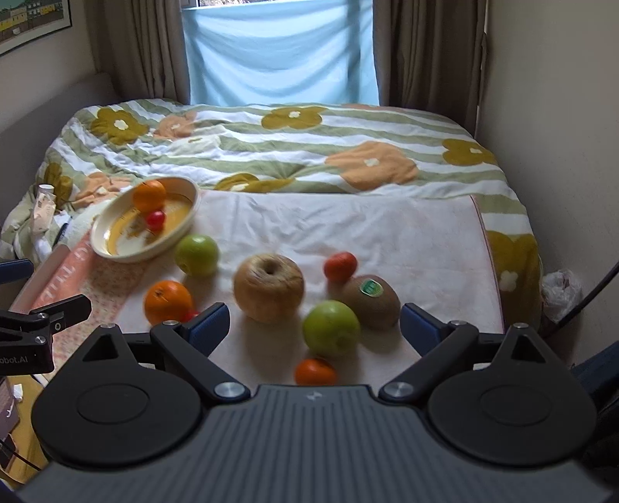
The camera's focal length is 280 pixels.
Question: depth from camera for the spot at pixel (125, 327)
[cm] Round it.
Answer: 28 cm

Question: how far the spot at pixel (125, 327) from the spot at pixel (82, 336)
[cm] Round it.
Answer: 7 cm

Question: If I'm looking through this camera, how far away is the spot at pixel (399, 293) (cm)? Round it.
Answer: 31 cm

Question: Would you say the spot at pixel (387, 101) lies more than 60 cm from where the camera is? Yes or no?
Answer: Yes

